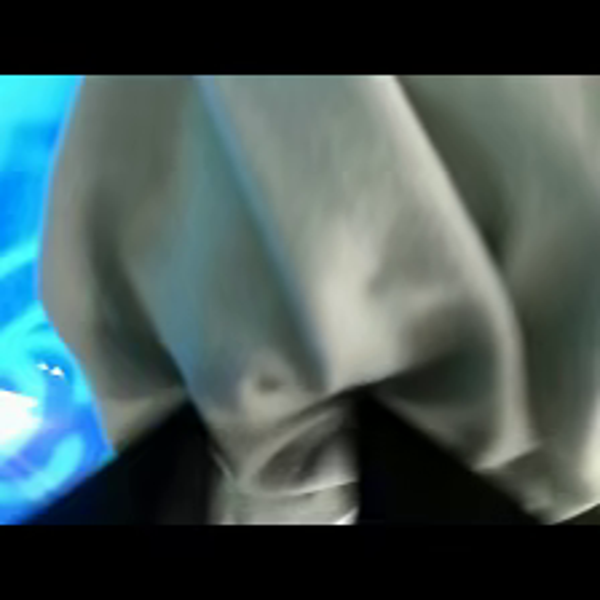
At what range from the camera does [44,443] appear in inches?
7.86

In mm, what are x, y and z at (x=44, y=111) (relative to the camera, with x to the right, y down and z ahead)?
(-57, -48, 155)

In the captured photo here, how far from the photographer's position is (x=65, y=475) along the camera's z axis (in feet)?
0.697

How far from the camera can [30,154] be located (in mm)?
157

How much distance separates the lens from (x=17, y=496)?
19.9 centimetres

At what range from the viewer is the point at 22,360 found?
0.181m

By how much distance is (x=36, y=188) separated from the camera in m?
0.162

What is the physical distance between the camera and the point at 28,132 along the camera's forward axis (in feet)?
0.505

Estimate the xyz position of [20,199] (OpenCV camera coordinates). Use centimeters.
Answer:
(-6.5, -2.8, 16.0)

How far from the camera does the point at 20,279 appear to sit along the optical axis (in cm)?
17.0

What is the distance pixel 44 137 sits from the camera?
0.519 ft
